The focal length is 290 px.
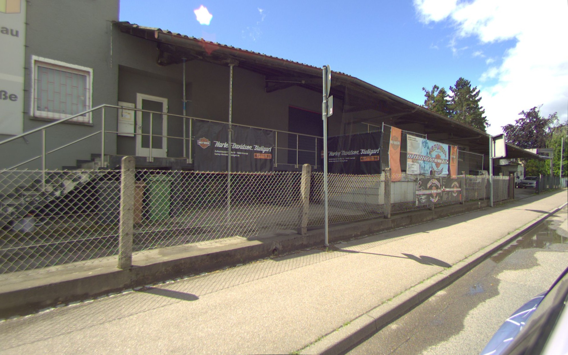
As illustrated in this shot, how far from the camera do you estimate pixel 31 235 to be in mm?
5259

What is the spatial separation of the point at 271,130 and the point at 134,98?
426 cm

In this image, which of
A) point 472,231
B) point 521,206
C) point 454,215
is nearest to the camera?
point 472,231

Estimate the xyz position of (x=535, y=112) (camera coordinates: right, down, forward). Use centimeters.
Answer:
(5548, -1299, 6397)

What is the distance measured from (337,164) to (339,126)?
5.08 meters

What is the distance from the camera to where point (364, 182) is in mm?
9803

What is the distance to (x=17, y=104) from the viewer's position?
6.70 metres

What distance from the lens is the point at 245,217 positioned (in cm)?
767

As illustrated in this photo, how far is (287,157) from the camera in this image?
40.2 feet

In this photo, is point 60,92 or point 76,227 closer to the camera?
point 76,227

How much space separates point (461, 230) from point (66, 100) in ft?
34.7

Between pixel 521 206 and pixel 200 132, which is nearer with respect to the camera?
pixel 200 132

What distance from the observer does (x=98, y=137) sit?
777 centimetres

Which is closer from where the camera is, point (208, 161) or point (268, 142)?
point (208, 161)

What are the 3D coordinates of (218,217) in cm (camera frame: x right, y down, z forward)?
(-160, 108, 754)

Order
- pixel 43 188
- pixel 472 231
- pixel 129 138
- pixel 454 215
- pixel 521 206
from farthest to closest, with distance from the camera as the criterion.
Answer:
1. pixel 521 206
2. pixel 454 215
3. pixel 129 138
4. pixel 472 231
5. pixel 43 188

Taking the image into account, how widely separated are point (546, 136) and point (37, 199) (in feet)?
262

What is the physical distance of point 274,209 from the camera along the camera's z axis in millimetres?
9237

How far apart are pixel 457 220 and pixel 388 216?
3.20m

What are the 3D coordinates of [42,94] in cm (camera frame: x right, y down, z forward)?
(-584, -188, 721)

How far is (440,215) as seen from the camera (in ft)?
31.5

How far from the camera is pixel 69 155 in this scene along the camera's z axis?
7332 millimetres

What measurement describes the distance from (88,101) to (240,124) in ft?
15.5
